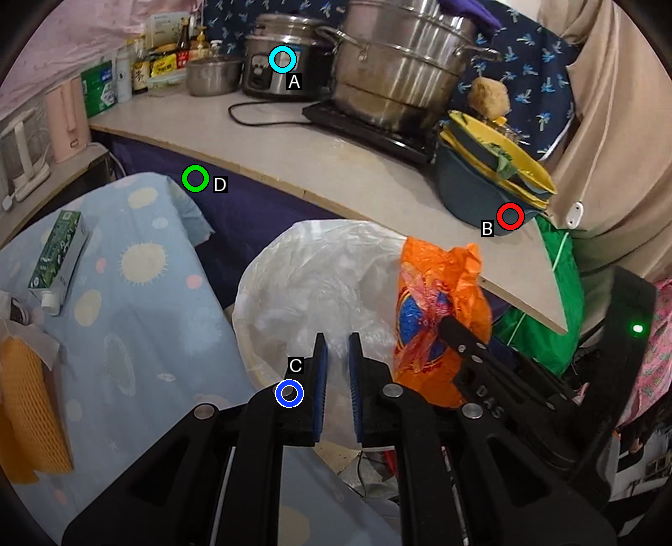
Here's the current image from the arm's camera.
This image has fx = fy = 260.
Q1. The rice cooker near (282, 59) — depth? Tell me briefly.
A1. That's 0.471m.

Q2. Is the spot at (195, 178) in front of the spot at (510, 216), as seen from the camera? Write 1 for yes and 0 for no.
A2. 0

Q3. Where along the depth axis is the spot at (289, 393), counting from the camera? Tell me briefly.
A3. That's 0.073m.

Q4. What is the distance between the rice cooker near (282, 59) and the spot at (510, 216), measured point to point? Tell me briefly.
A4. The distance is about 0.620m.

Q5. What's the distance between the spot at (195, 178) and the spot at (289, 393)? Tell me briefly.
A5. roughly 0.591m

